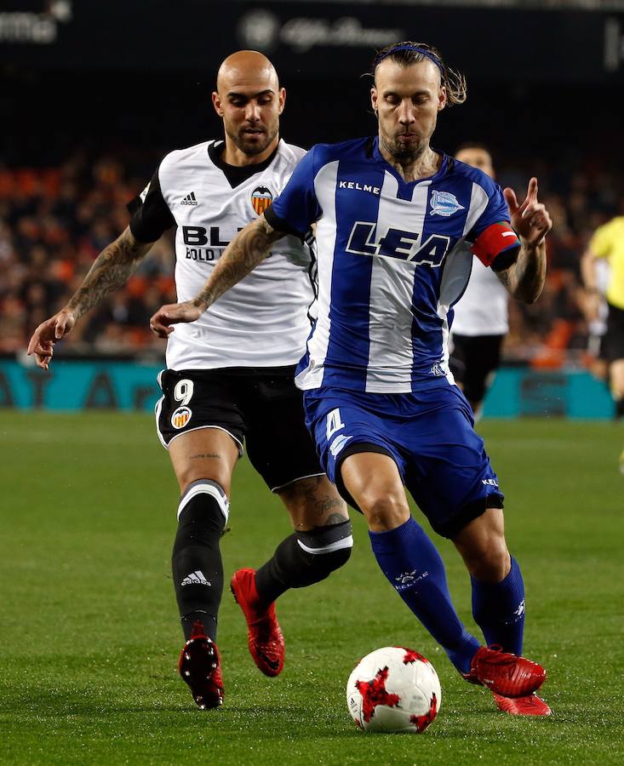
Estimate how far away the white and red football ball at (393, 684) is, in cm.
824.2
